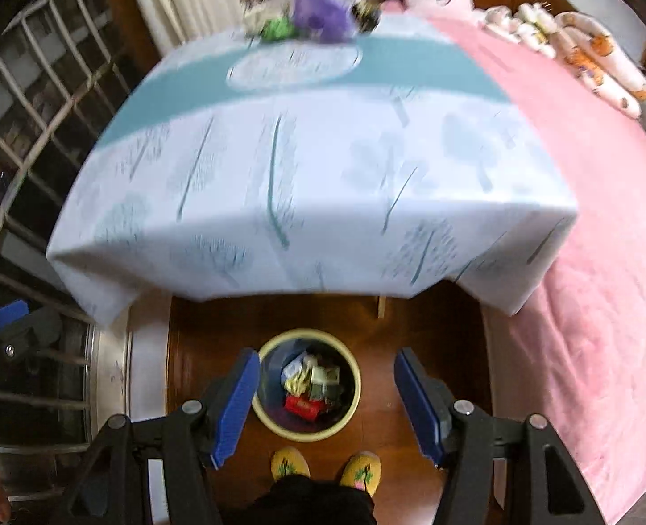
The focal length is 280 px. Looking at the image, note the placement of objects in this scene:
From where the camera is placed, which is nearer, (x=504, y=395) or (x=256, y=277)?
(x=256, y=277)

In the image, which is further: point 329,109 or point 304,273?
point 304,273

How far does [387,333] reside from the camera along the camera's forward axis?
0.784 meters

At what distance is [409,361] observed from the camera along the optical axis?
99 millimetres

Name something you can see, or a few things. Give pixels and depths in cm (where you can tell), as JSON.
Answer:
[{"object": "trash-filled bin", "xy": [309, 431]}, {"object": "tablecloth", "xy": [307, 188], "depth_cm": 21.0}]

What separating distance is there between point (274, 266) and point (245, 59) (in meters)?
0.361

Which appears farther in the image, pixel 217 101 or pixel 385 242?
pixel 217 101

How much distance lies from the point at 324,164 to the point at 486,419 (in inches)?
8.27

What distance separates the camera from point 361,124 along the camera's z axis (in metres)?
0.240

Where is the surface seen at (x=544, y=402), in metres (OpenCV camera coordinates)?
(0.331, 0.201, 0.265)

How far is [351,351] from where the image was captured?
77.4 centimetres

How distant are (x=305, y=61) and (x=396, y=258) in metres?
0.308

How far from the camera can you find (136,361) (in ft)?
1.875

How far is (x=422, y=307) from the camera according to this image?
80.6cm

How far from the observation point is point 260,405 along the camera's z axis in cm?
52.3

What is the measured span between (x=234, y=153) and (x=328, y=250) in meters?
0.132

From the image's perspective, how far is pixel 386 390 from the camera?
71.5 centimetres

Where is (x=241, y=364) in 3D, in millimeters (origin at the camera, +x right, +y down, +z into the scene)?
(-33, 40, 101)
